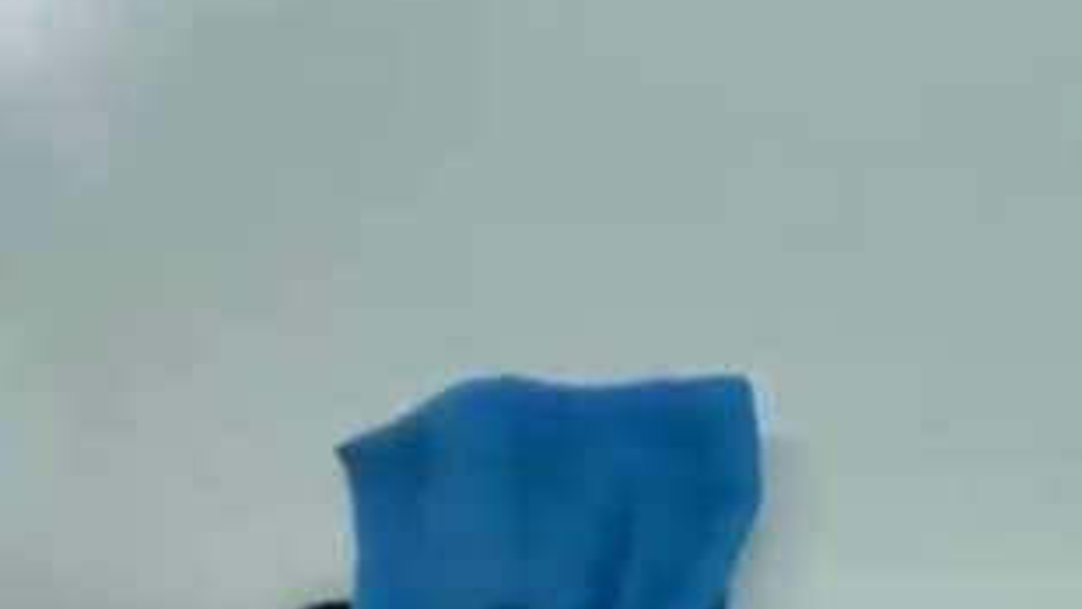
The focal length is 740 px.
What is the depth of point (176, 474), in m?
0.195
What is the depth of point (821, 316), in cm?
15.4
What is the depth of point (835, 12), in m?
0.193
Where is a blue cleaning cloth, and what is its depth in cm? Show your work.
Location: (551, 530)
Endpoints: (358, 568), (733, 568)
Size in the image = 733 − 358 = 375 px
True size ≈ 6.2 cm
Depth = focal length × true size / size in the image = 740 × 6.2 / 375 = 12.2 cm
